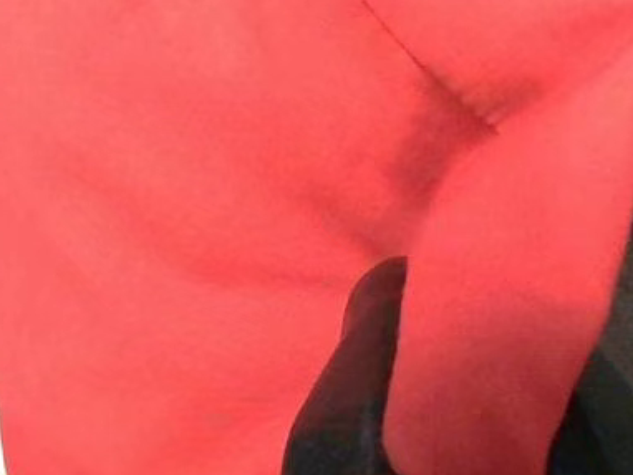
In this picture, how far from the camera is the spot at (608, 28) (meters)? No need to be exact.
0.06 metres
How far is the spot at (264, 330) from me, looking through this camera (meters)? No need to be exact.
0.11 metres
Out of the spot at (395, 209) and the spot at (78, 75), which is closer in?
the spot at (395, 209)
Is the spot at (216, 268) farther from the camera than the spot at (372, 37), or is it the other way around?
the spot at (216, 268)
